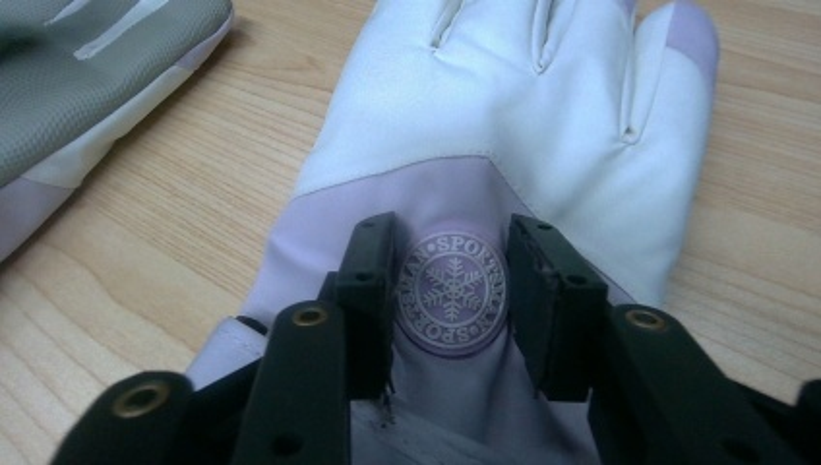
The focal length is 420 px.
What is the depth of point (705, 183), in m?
0.13
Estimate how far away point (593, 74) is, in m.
0.12
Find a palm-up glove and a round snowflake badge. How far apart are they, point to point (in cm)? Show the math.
Palm-up glove: at (517, 107), depth ≈ 11.2 cm
Round snowflake badge: at (452, 285), depth ≈ 8.6 cm
Gap in the image plane ≈ 4.9 cm
Depth gap = 11.2 - 8.6 = 2.6 cm
Straight-line distance = √(gap in the image plane² + depth gap²) = √(4.9² + 2.6²) = 5.5 cm
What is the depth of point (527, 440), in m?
0.09
